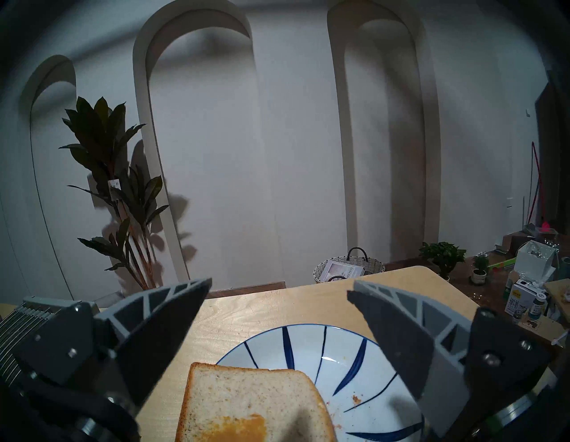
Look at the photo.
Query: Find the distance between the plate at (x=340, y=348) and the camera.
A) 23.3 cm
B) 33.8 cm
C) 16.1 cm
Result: A) 23.3 cm
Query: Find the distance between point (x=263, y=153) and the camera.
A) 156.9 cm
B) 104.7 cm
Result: A) 156.9 cm
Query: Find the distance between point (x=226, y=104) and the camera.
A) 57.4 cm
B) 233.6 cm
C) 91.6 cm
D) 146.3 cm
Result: D) 146.3 cm
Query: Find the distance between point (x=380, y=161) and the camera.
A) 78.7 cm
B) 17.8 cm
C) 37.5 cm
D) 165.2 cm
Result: D) 165.2 cm
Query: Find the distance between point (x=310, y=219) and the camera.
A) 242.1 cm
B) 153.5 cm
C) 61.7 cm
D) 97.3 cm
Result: B) 153.5 cm
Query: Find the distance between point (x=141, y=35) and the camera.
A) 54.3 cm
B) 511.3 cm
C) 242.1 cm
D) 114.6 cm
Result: D) 114.6 cm
